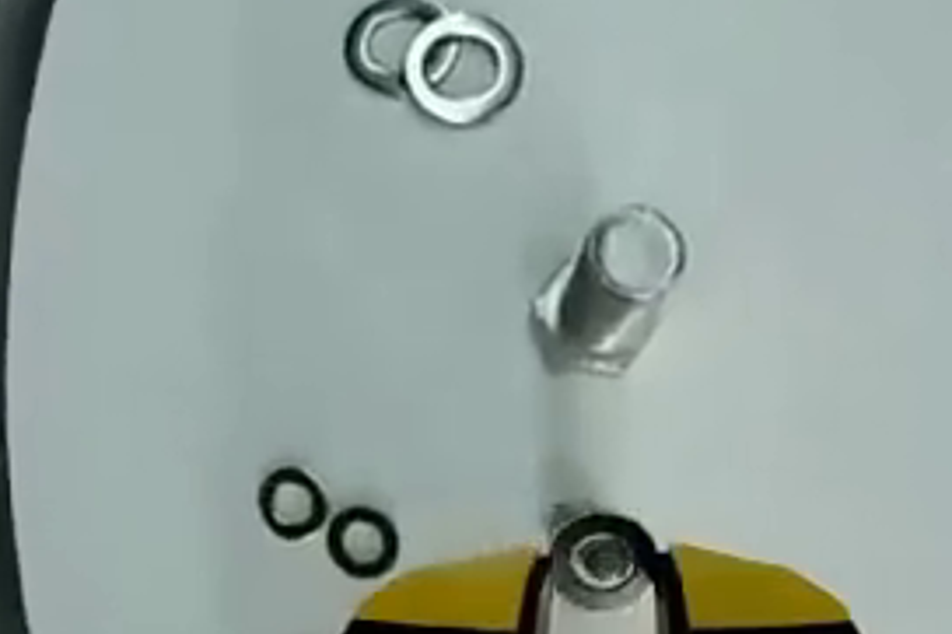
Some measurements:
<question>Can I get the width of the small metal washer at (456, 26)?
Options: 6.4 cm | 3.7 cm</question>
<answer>3.7 cm</answer>
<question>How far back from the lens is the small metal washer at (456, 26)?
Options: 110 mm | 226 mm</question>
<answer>226 mm</answer>
